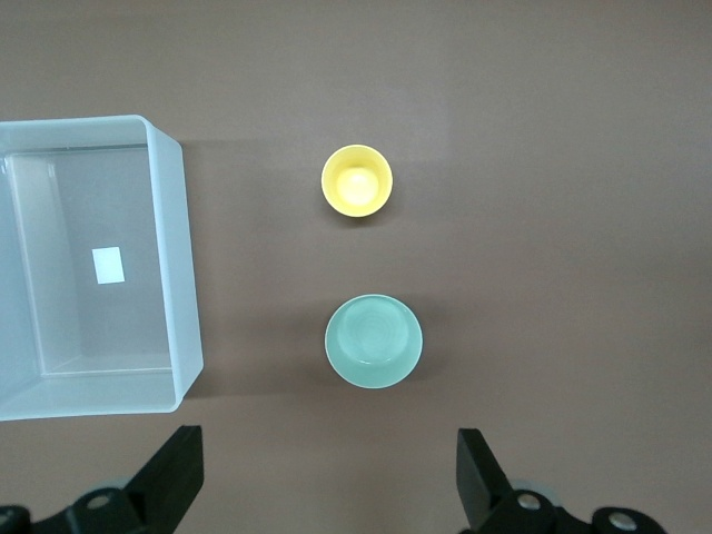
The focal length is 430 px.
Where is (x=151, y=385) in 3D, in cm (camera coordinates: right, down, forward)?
(-26.1, 14.3, 53.8)

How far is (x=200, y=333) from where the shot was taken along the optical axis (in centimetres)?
57.3

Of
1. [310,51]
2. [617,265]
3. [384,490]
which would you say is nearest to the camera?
[310,51]

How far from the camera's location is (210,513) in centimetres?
60.9

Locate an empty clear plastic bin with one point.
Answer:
[184,256]

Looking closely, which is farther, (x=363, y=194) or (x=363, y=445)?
(x=363, y=445)

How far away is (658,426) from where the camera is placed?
0.59m

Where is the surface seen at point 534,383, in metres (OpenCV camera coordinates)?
(0.237, 0.151, 0.581)

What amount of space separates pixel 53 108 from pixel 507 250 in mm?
599

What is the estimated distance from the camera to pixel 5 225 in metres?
0.54

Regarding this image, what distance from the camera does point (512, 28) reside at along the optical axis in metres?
0.52

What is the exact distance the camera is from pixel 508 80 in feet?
1.73

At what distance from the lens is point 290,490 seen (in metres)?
0.60

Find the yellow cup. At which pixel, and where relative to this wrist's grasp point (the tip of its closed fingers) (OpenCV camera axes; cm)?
[356,184], offset (0.7, -17.2, 37.6)

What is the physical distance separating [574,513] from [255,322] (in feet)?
1.72

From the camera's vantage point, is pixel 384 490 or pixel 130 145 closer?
pixel 130 145

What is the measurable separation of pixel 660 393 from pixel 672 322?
10.0 cm

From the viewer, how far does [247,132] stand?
0.54 meters

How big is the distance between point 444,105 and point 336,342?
0.33 meters
